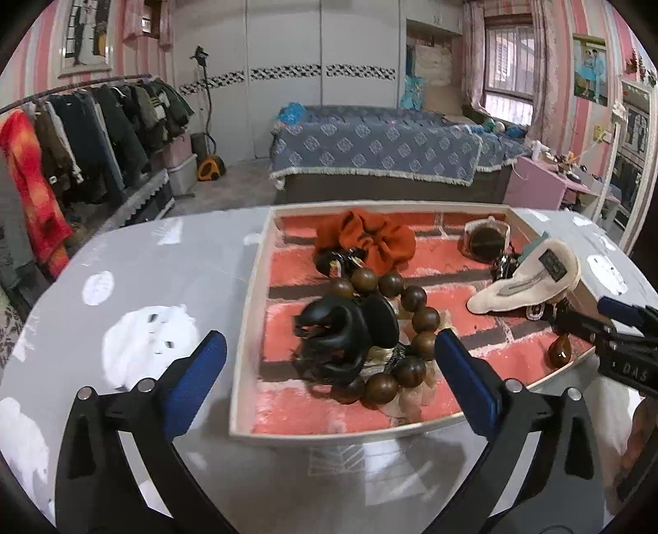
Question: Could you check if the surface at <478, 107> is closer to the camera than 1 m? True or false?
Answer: False.

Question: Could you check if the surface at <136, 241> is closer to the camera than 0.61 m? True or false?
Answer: True.

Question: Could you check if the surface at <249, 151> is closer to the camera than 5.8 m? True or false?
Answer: True.

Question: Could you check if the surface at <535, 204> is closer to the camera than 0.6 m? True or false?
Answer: False.

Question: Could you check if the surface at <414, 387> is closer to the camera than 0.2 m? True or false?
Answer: True.

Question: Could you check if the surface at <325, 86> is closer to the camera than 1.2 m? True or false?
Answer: False.

